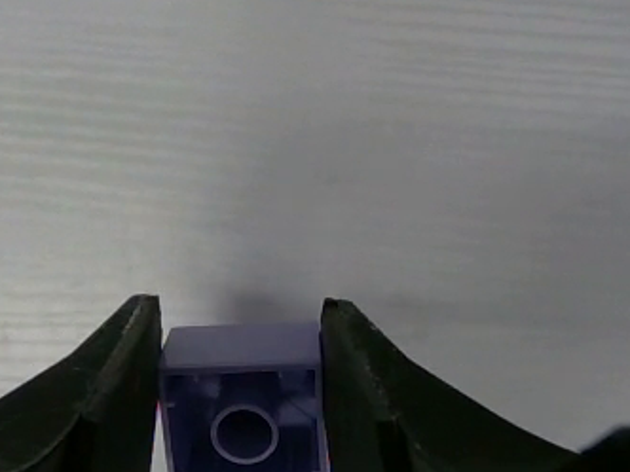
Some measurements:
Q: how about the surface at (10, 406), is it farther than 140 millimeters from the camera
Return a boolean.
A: False
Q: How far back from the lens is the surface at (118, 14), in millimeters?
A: Close to 154 millimeters.
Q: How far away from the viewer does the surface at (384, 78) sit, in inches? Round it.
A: Looks like 6 inches.
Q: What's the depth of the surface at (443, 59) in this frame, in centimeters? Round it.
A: 16 centimeters, roughly.
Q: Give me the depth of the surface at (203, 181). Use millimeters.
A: Somewhere near 165 millimeters.
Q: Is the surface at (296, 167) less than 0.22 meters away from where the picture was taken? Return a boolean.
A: True
